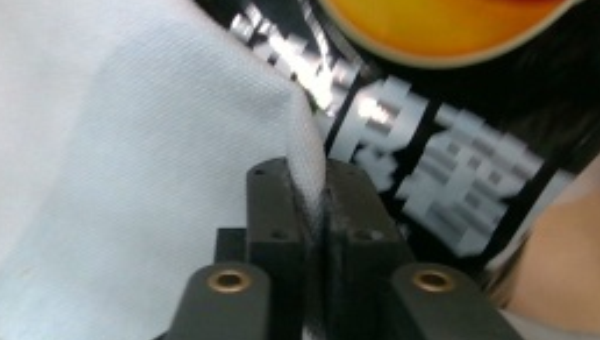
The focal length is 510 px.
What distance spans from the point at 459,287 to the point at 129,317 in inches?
4.23

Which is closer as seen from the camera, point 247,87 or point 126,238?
point 247,87

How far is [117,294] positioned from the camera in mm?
147

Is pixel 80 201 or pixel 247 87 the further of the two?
pixel 80 201

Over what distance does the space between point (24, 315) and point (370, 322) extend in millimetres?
123

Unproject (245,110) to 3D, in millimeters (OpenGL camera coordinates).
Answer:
(-13, 14, -120)

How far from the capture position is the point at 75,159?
15.0 cm

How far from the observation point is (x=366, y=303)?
0.080 metres

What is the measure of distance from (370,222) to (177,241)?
75mm

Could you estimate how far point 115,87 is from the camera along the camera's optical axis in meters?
0.138

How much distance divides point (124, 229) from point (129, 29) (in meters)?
0.057

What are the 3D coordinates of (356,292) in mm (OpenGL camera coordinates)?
(9, -19, -79)

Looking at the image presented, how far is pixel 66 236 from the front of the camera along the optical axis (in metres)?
0.152

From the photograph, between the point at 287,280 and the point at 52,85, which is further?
the point at 52,85

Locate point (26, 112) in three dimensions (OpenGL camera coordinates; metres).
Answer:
(-0.088, 0.018, -0.159)

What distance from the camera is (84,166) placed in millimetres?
148

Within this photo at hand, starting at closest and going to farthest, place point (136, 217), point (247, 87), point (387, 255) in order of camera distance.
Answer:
point (387, 255) < point (247, 87) < point (136, 217)

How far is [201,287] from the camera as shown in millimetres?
68

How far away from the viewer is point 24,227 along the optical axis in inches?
6.16

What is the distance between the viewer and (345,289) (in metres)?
0.080

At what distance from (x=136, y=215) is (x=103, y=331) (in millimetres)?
37

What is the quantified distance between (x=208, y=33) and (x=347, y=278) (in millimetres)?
68

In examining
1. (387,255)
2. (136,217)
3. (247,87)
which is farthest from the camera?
(136,217)
